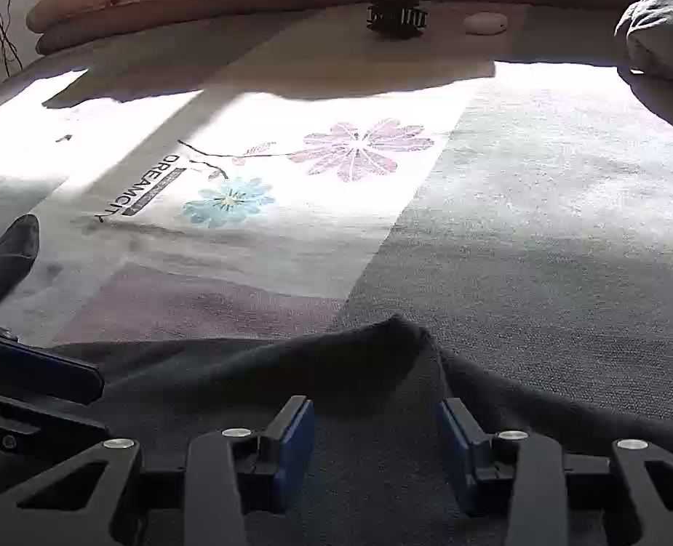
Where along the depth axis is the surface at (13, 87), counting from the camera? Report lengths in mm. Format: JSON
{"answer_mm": 997}
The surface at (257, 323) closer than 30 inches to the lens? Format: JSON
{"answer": true}
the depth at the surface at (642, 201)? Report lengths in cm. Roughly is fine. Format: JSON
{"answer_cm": 30}
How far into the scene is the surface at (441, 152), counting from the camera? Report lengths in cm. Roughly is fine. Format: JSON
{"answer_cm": 39}
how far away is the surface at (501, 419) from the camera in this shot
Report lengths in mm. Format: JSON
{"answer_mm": 193}
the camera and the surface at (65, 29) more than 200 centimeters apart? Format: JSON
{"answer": false}
